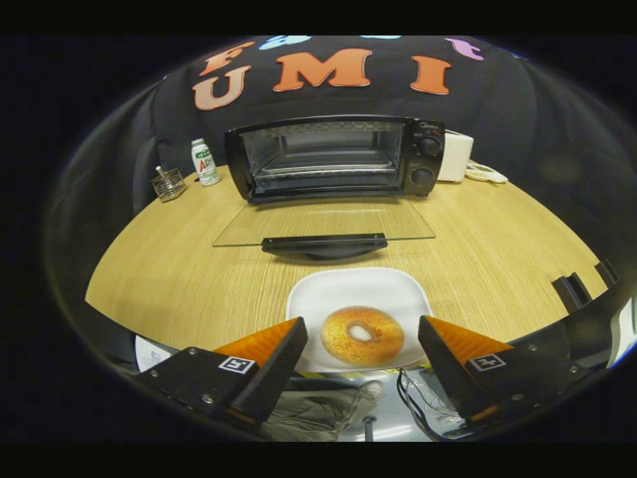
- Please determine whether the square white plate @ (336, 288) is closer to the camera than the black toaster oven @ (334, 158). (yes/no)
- yes
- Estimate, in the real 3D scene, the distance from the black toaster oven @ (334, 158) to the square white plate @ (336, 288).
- 32.8 centimetres
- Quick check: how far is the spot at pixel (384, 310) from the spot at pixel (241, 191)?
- 34.1 centimetres
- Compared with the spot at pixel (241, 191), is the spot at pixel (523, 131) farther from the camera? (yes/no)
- yes
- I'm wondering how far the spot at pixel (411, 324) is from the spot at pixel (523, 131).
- 118.7 centimetres
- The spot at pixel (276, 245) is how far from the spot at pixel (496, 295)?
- 26.7 centimetres
